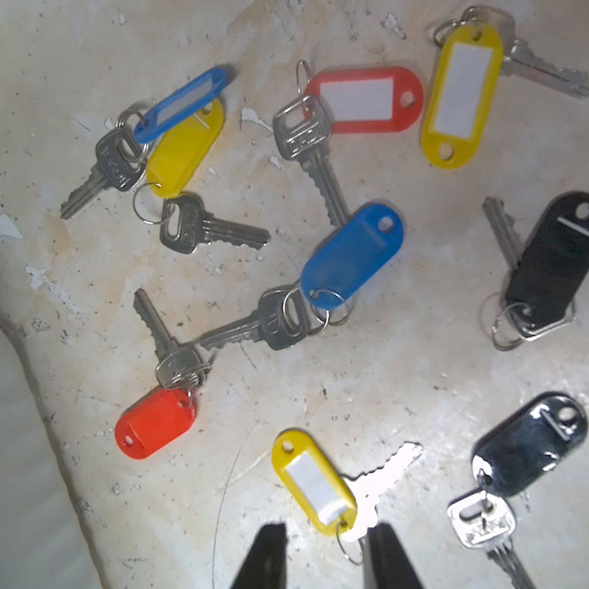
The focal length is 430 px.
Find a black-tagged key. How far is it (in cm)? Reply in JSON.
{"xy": [574, 225], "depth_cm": 15.9}
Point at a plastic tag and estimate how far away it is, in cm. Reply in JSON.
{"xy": [366, 243], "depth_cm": 17.4}
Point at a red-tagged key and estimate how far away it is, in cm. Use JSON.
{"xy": [371, 100], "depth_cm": 17.0}
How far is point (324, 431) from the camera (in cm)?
19.0
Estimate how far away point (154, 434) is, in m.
0.207
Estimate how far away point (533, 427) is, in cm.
16.8
